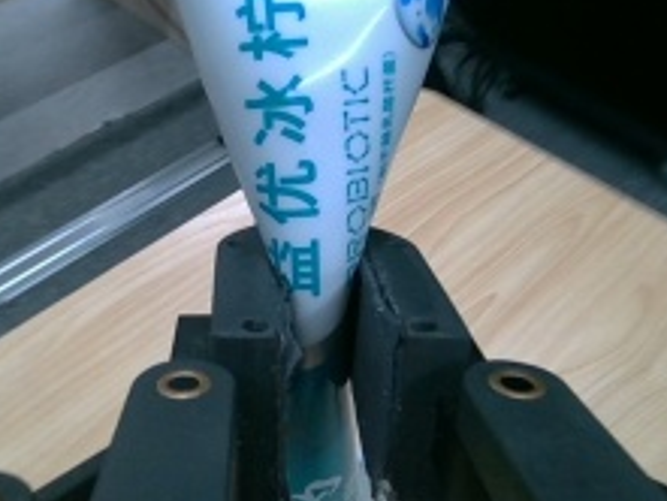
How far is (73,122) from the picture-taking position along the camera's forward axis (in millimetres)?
1444

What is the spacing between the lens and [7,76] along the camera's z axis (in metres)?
1.55

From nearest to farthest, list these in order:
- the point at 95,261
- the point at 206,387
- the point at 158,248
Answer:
the point at 206,387 → the point at 158,248 → the point at 95,261

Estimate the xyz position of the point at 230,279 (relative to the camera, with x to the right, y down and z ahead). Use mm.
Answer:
(-14, 4, 89)

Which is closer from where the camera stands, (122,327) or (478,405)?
(478,405)

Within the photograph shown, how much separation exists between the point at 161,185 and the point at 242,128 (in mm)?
1319

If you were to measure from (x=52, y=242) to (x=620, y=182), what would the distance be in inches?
45.15

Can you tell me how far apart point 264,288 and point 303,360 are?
0.048 feet

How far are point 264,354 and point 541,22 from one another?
1456 millimetres

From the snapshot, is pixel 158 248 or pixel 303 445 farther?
pixel 158 248

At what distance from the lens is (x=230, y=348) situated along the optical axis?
7.7 centimetres

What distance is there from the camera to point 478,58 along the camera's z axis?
156.7 centimetres

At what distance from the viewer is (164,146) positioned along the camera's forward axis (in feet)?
4.68

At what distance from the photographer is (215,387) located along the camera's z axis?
7.0 cm

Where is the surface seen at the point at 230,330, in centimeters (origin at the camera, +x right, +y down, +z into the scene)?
(-1.2, 1.0, 7.7)

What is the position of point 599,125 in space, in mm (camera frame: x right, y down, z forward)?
(542, -260, 1437)

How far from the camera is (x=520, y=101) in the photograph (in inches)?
61.39

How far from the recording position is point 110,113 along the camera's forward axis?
1469 millimetres

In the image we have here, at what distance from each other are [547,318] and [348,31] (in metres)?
0.37

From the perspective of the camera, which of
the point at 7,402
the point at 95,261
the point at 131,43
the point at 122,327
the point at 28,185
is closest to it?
the point at 7,402

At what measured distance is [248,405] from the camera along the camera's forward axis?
0.08 meters

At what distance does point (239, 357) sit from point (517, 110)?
1.59 metres

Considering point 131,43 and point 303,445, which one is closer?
point 303,445
